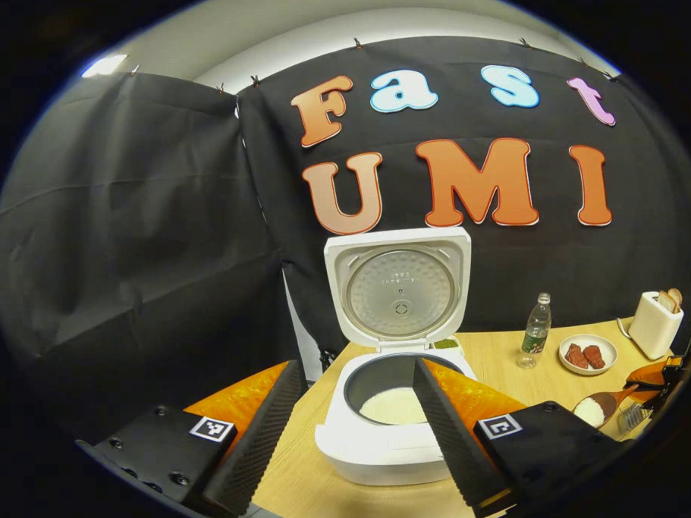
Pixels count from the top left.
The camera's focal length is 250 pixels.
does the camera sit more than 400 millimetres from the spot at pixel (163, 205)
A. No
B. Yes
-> B
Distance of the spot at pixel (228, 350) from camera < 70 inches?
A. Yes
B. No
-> A
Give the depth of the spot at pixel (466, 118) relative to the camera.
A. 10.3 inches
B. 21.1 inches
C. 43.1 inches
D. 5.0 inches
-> B
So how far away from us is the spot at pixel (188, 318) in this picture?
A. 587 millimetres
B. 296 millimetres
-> A
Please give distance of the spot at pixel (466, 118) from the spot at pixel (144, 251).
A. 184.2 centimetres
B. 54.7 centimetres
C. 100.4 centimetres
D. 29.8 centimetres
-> C
